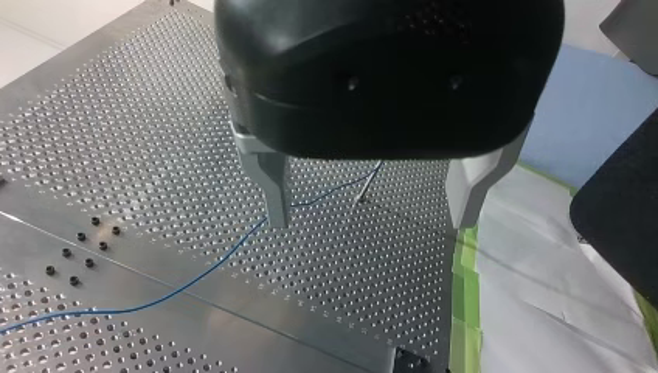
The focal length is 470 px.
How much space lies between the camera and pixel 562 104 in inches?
53.13

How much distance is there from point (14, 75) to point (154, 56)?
1.118m

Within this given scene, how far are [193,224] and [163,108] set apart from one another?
266mm

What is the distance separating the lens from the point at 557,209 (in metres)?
1.111

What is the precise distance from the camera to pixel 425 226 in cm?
87.7

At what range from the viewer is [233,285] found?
25.33 inches

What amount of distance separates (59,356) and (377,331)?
15.58 inches

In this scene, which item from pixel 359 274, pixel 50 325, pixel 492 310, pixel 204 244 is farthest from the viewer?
pixel 492 310

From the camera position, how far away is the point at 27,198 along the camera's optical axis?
0.620m

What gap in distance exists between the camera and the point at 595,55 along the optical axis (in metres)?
1.417

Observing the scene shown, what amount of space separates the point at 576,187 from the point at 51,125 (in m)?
1.162

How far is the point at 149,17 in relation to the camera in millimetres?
1015

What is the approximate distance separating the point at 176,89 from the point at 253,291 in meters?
0.448

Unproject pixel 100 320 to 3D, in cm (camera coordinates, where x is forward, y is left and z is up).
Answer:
(54.8, 27.1, -13.8)

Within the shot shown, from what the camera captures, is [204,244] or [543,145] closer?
[204,244]

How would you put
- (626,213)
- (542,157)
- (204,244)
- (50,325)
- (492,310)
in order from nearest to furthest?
(50,325) → (204,244) → (492,310) → (626,213) → (542,157)

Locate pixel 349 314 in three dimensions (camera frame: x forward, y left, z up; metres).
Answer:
(0.679, -0.022, -0.163)

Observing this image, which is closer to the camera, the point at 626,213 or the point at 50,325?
the point at 50,325

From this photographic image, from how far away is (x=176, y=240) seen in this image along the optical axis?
0.660m

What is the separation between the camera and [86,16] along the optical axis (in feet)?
5.868

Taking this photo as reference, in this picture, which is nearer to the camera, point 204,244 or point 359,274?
point 204,244

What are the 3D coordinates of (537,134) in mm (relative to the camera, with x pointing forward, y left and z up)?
(1313, -564, 185)

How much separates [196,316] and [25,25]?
1850 mm
